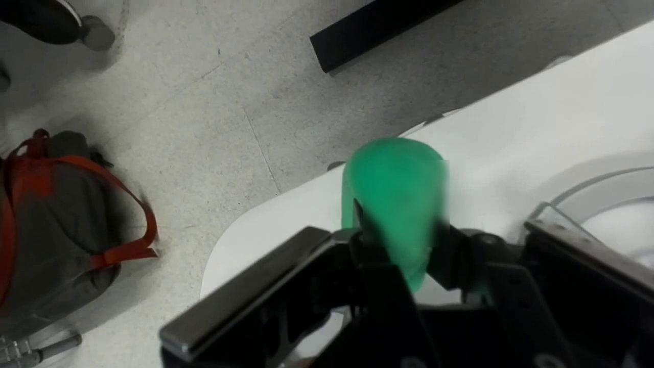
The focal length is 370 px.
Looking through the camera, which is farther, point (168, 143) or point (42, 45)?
point (42, 45)

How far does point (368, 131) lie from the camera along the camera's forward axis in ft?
2.223

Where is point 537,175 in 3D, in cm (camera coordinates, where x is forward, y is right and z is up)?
(20.1, 11.2, 0.5)

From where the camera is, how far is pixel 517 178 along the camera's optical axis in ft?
0.668

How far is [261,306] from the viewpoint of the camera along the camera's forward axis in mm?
95

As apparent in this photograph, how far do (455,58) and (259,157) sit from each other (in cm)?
40.2

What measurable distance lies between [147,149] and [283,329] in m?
0.830

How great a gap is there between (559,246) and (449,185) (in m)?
0.098

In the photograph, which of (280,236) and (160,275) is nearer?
(280,236)

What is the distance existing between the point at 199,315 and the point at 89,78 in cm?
101.5

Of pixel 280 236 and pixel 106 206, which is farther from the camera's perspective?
pixel 106 206

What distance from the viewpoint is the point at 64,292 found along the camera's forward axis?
677 mm

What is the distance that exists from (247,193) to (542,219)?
63.0 centimetres

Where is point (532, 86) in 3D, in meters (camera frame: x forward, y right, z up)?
(0.203, 0.111, 0.054)

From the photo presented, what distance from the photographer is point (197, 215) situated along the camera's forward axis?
79.5 cm

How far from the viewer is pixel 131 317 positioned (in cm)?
84.8

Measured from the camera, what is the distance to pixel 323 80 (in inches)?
27.80

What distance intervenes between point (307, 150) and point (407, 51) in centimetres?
25.0

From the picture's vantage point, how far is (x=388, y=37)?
65.3 centimetres

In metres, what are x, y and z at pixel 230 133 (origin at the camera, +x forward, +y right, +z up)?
(0.771, -0.200, 0.107)

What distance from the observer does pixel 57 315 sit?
71.0 centimetres

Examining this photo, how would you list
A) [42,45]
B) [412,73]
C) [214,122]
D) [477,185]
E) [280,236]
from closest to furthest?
[477,185] → [280,236] → [412,73] → [214,122] → [42,45]

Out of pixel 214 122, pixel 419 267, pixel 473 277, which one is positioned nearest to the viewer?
pixel 473 277
